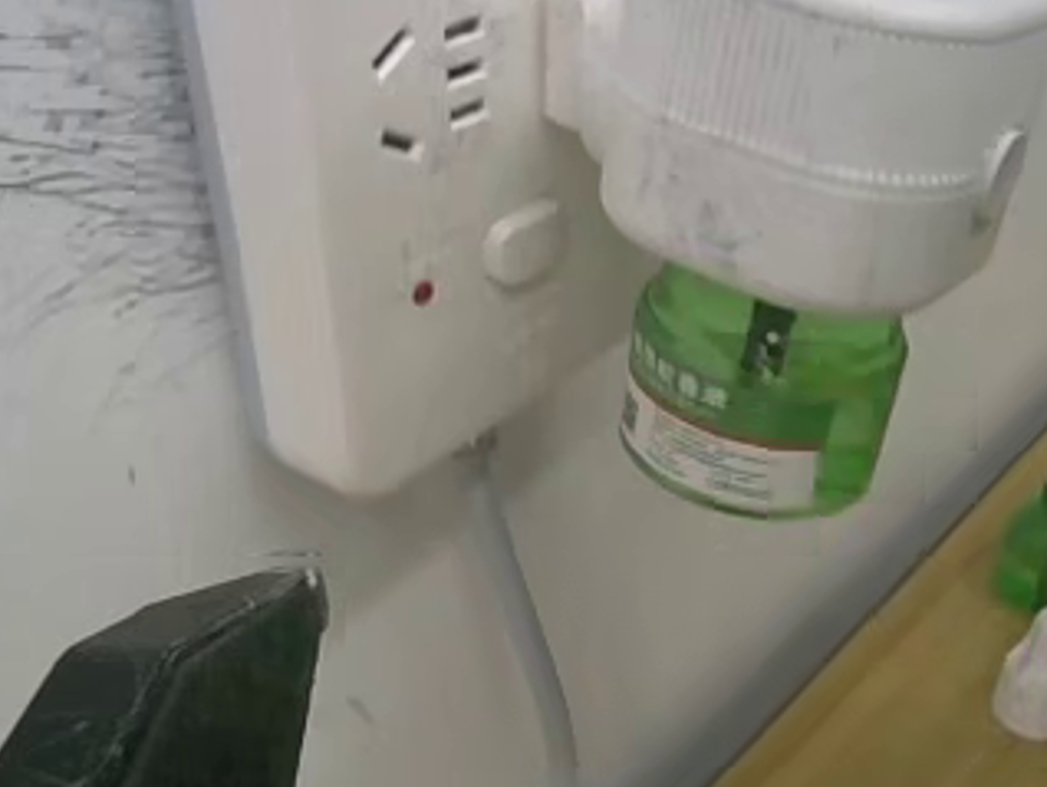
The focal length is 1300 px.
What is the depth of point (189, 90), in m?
0.164
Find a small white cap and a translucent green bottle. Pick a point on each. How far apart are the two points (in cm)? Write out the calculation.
Small white cap: pixel (1038, 703), depth ≈ 35.4 cm
Translucent green bottle: pixel (762, 406), depth ≈ 17.6 cm
Offset across the image ≈ 11.2 cm
Depth offset = 35.4 − 17.6 = 17.8 cm
Total distance = √(offset across the image² + depth offset²) = √(11.2² + 17.8²) = 21.0 cm
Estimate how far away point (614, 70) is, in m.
0.162
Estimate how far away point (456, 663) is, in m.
0.264
